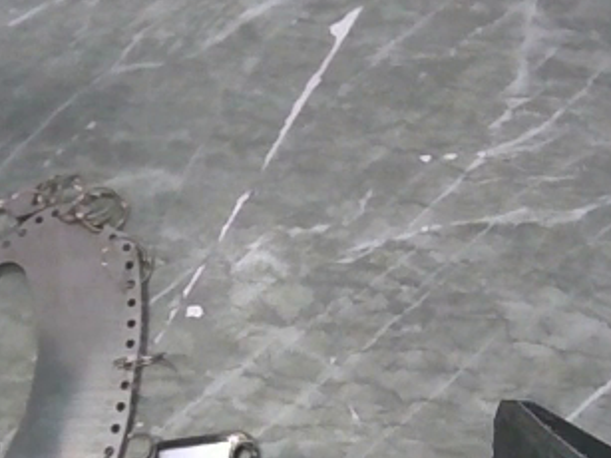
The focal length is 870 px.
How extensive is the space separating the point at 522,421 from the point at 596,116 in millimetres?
274

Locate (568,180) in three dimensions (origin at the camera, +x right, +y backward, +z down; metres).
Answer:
(0.109, -0.366, -0.020)

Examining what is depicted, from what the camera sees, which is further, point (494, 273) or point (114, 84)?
point (114, 84)

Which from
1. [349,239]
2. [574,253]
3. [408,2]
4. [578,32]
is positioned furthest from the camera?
[408,2]

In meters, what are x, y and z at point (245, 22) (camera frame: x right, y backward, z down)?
(-0.031, -0.455, -0.105)

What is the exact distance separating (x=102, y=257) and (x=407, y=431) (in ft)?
0.541

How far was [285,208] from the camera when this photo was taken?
391 mm

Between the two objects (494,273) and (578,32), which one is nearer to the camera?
(494,273)

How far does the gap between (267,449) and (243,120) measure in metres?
0.164

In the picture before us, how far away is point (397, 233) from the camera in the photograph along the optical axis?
1.218 feet

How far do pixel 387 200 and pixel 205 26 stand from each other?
15.0 cm

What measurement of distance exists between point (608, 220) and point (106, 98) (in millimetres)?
254

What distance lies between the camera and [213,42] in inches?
17.85

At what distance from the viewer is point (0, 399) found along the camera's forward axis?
0.377 meters

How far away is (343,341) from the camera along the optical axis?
35.2 centimetres

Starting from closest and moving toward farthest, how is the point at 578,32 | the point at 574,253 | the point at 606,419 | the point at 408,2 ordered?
the point at 606,419
the point at 574,253
the point at 578,32
the point at 408,2

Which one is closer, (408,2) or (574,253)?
(574,253)

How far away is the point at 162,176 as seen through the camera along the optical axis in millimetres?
418

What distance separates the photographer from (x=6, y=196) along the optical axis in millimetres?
434

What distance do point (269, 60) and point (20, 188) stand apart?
14.1 cm

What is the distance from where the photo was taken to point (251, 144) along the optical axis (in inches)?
16.31

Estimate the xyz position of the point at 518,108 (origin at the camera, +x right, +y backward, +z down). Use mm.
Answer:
(93, -389, -52)

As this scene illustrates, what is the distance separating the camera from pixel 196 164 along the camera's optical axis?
417 mm
